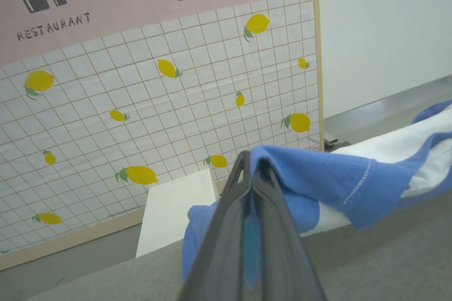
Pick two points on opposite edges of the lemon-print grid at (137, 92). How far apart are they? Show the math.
True span ≈ 45.8 cm
Edges: (119, 33), (165, 181)
Span in pixels = √((165 - 119)² + (181 - 33)²) = 155 px
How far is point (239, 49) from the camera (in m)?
0.591
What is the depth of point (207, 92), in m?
0.619
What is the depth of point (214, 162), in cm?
73.1
